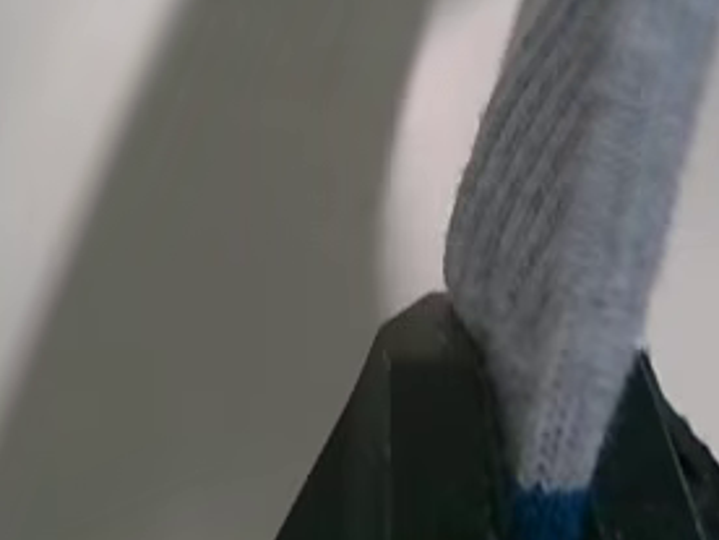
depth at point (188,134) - 6.2 inches
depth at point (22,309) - 5.4 inches
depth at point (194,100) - 6.3 inches
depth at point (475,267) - 3.0 inches
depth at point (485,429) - 2.7 inches
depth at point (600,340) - 2.6 inches
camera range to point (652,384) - 2.7 inches
